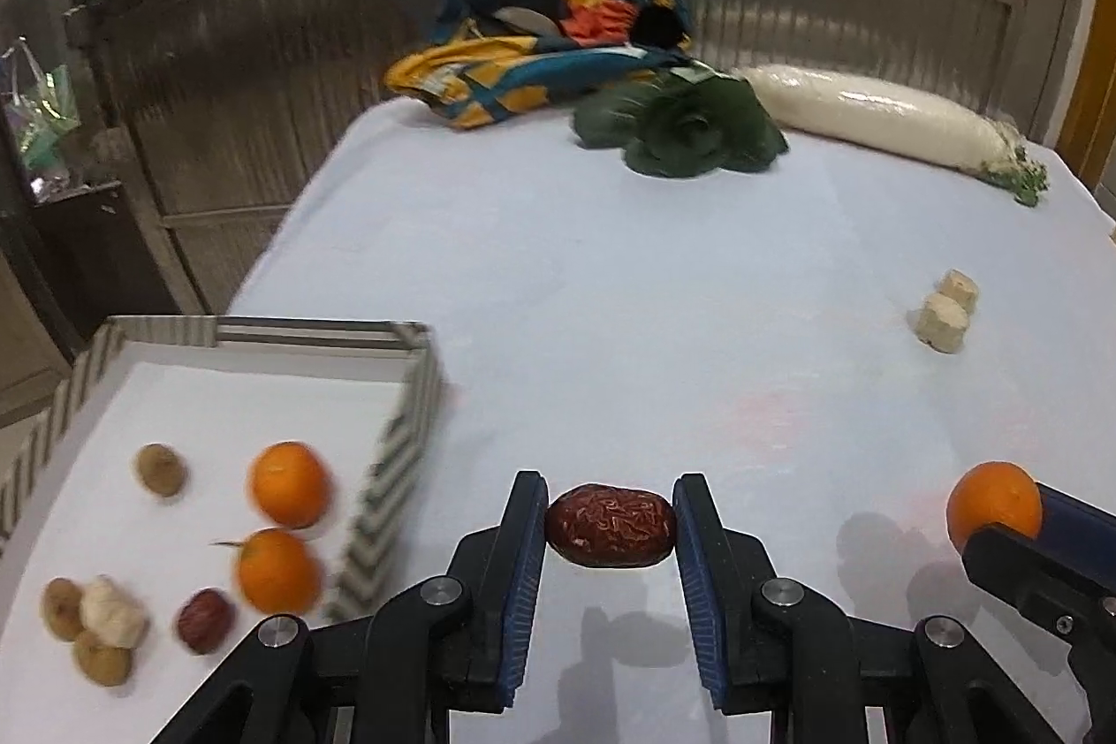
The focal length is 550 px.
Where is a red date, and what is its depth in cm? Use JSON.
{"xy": [611, 526], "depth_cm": 11.0}
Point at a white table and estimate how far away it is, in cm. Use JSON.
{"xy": [615, 281], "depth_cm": 29.8}
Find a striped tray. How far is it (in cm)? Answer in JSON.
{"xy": [403, 422], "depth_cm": 19.0}
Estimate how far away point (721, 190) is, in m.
0.375
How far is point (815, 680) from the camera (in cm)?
6.0
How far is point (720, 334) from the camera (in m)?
0.269
